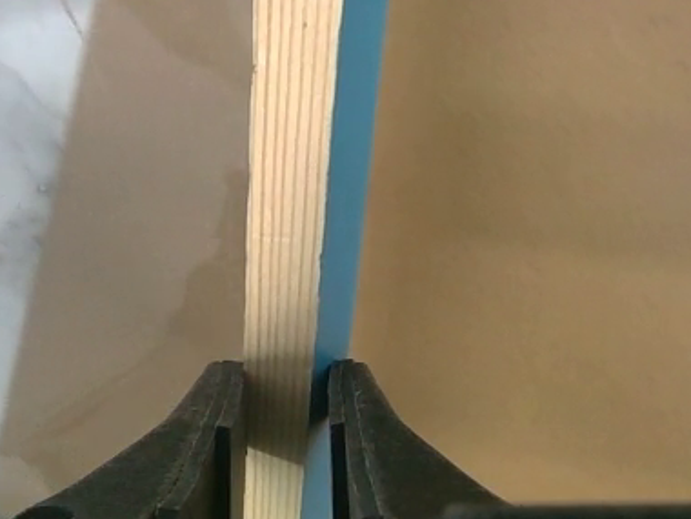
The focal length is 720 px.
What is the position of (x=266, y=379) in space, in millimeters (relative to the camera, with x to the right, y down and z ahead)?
(-15, 23, 134)

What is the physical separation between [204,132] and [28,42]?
56 mm

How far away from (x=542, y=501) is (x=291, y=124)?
6.29 inches

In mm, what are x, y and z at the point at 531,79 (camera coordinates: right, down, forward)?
(45, -43, 174)

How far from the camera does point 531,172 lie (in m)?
0.184

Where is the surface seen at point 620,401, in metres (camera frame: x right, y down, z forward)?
(0.079, 0.041, 0.206)

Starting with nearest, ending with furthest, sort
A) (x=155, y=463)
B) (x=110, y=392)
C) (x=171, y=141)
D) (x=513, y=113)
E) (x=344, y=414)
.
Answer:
(x=155, y=463)
(x=344, y=414)
(x=513, y=113)
(x=171, y=141)
(x=110, y=392)

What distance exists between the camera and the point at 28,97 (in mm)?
206

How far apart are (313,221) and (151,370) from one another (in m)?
0.132

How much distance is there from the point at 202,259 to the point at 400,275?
6.0 centimetres

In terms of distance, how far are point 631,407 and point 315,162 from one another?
0.132m

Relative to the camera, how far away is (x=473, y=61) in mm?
175

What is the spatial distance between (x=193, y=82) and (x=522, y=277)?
10.4 centimetres

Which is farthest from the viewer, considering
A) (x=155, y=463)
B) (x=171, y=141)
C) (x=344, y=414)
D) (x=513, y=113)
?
(x=171, y=141)

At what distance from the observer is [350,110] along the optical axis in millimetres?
128

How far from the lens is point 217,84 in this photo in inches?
7.56

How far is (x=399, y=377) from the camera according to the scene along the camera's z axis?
0.717 ft

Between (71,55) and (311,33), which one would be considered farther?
(71,55)

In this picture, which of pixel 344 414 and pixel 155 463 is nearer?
pixel 155 463

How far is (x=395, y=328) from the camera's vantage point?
21.1 centimetres

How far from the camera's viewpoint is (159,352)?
23.5 centimetres

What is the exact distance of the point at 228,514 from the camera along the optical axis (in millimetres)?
115

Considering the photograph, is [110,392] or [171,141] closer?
[171,141]
